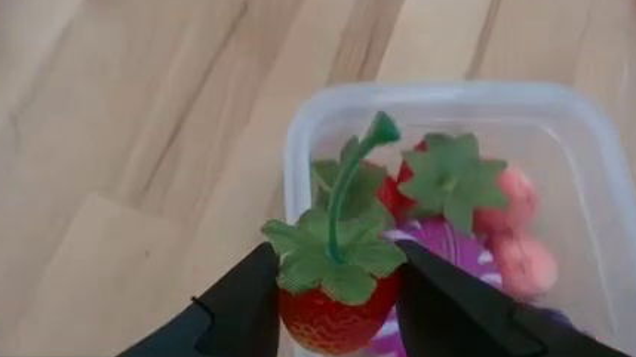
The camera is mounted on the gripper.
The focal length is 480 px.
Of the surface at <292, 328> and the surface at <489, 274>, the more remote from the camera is the surface at <489, 274>.
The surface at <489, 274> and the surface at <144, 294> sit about 126 millimetres from each other.
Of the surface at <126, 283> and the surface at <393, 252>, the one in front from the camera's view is the surface at <393, 252>.
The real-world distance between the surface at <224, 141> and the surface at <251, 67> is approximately 38 millimetres.
